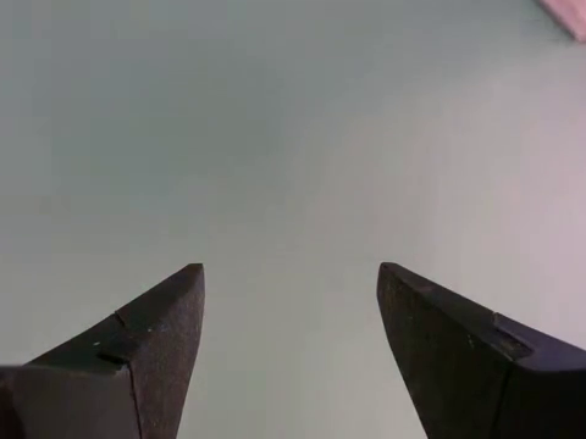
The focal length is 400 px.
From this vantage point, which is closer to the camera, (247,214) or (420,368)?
(420,368)

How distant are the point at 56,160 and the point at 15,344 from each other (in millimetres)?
80

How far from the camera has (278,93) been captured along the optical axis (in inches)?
6.73

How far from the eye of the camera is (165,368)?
7.4 cm

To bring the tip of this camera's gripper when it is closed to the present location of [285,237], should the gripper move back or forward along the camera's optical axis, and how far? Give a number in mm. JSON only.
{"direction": "forward", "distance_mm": 77}

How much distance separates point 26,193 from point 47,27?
0.205 feet

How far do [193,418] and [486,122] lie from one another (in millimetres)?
209

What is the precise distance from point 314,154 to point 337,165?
0.50 inches

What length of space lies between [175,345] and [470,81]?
0.622 feet

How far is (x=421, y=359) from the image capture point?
8.5cm

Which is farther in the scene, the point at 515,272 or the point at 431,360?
the point at 515,272

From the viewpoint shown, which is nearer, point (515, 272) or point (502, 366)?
point (502, 366)

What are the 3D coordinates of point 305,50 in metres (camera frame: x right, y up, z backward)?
(0.005, 0.073, -0.171)

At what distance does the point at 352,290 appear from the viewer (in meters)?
0.204

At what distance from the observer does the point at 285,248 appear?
18.7 centimetres

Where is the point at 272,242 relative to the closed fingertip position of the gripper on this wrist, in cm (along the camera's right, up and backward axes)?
(-1.3, 0.8, -7.5)

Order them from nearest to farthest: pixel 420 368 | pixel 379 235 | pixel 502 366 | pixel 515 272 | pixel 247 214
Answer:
pixel 502 366 < pixel 420 368 < pixel 247 214 < pixel 379 235 < pixel 515 272

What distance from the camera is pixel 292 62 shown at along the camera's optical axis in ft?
0.558

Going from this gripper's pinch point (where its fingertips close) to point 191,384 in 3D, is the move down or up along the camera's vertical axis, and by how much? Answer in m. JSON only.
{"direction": "down", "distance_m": 0.060}

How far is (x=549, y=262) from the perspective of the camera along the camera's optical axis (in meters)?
0.245

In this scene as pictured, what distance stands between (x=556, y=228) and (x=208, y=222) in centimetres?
20.3

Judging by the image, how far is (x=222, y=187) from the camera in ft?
0.564

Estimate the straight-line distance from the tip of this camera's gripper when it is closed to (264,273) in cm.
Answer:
7.9

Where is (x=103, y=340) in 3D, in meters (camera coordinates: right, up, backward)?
(-0.031, -0.020, -0.063)

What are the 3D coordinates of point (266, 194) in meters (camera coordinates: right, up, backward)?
(-0.012, 0.011, -0.179)

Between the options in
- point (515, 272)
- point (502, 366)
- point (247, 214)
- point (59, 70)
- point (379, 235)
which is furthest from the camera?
point (515, 272)

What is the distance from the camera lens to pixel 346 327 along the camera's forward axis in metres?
0.208
